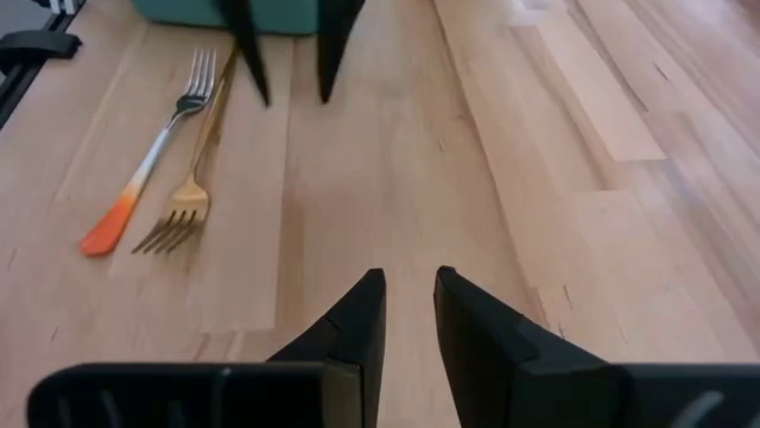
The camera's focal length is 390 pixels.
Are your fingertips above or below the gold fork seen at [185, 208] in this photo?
below
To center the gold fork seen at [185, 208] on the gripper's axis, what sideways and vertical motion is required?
left 127 mm; down 21 mm
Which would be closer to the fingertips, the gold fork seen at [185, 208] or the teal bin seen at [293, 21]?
the gold fork
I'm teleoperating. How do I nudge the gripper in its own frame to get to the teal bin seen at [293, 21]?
left 81 mm; up 95 mm; forward 262 mm
